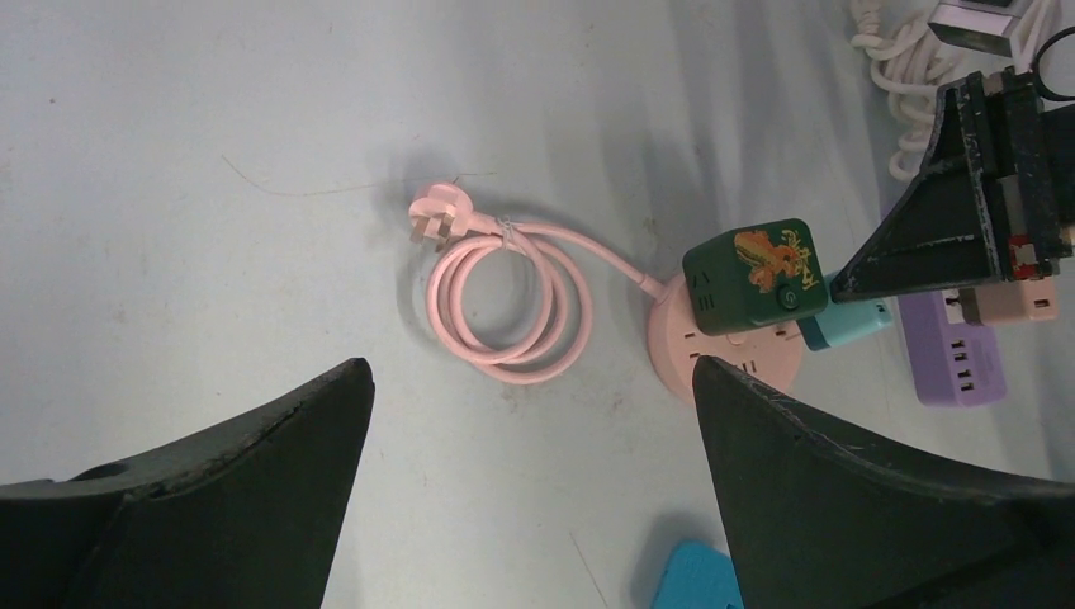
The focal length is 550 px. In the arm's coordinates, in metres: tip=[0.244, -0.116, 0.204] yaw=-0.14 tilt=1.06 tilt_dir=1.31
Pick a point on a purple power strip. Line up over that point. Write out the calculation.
Purple power strip: at (953, 349)
Where the gripper would land: (466, 385)
Error right in the picture ≈ 0.351 m
Error up in the picture ≈ 0.026 m
Picture right, in the arm's axes = (cos(yaw), sin(yaw)) = (cos(-0.14), sin(-0.14)) = (0.990, -0.140)
Picture up, in the arm's axes = (-sin(yaw), cos(yaw)) = (0.140, 0.990)
Move = error right · picture right + error up · picture up = 0.351 · (0.990, -0.140) + 0.026 · (0.140, 0.990) = (0.351, -0.023) m
New position = tip + move = (0.244, -0.116) + (0.351, -0.023) = (0.595, -0.139) m
Length of the move = √(0.351² + (-0.023)²) = 0.352 m
Already lined up (within 0.02 m)? 0.352 ≥ 0.02, so no
